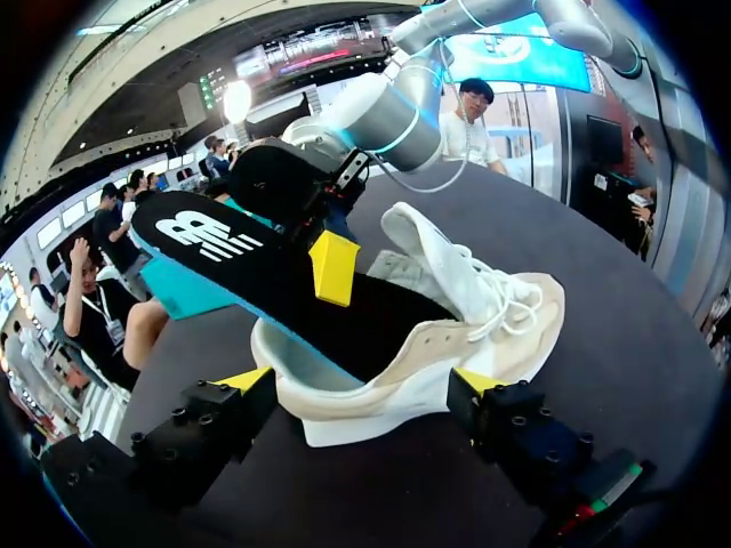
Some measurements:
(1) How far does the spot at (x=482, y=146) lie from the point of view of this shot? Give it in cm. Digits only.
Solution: 116
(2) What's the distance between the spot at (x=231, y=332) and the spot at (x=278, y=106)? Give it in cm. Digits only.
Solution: 674
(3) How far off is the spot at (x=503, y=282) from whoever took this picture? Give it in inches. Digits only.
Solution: 6
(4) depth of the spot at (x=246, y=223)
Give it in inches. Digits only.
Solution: 5
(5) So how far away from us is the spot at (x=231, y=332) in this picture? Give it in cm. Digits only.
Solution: 34
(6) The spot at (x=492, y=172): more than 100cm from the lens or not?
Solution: No
